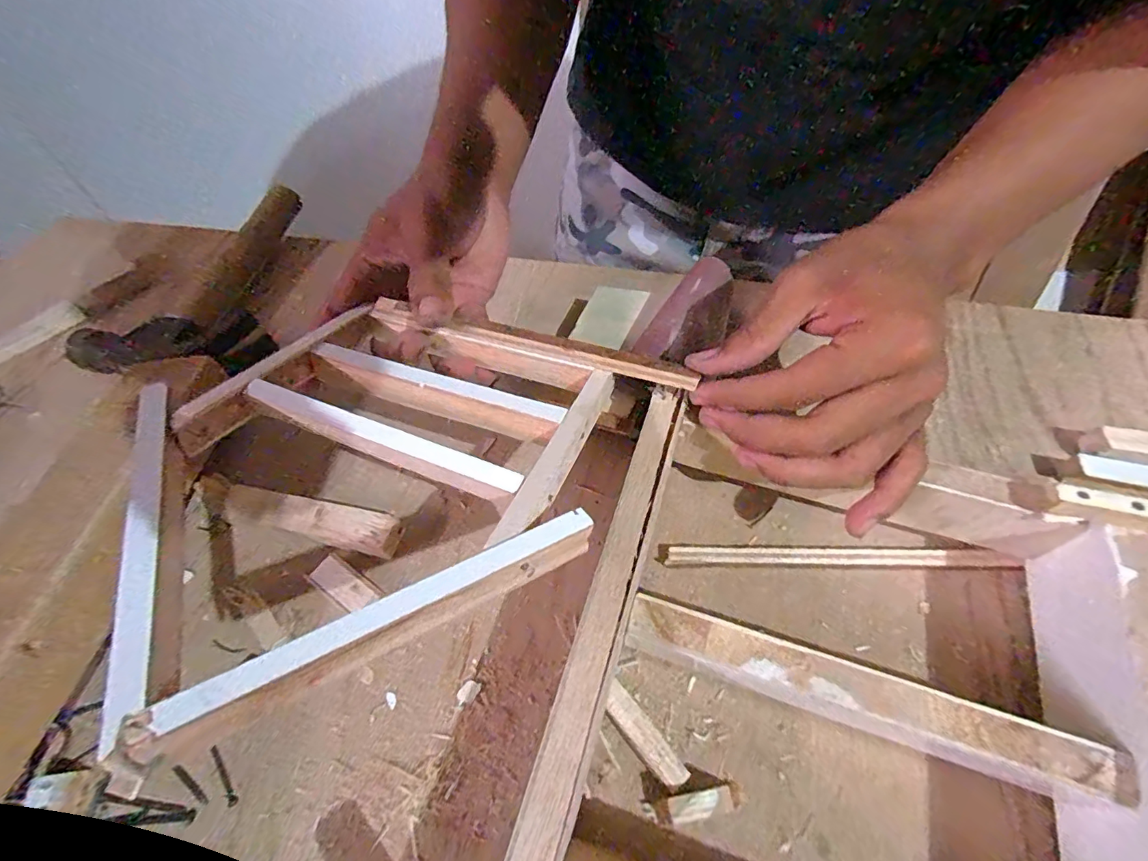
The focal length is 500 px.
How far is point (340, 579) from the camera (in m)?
0.26
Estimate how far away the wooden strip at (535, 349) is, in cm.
25.9
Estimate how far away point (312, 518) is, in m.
0.27
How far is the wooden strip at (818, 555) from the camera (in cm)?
26.4
